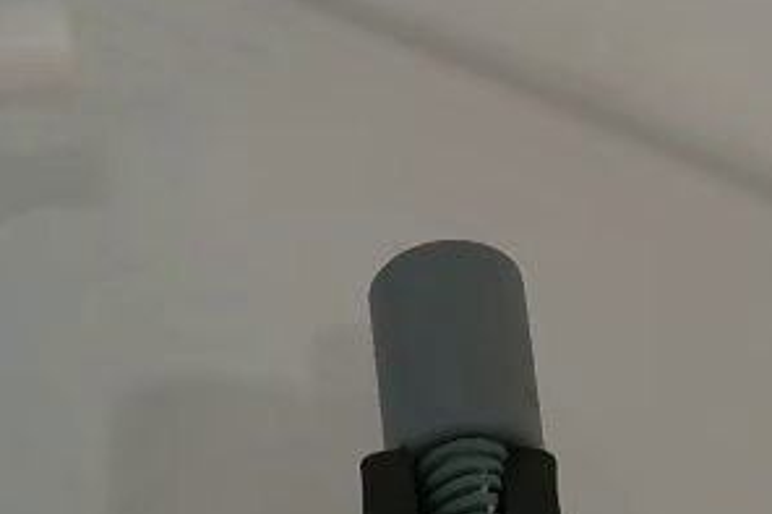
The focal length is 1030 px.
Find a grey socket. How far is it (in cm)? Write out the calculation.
Pixel: (452, 337)
Endpoints: (373, 356), (531, 337)
Apparent span = sqrt((531 - 373)**2 + (356 - 337)**2) = 159 px
True span ~ 2.6 cm
Depth = focal length * true span / apparent span = 1030 * 2.6 / 159 = 16.8 cm
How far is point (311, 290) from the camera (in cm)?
26.2
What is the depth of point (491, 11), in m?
0.337
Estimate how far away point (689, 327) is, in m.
0.273
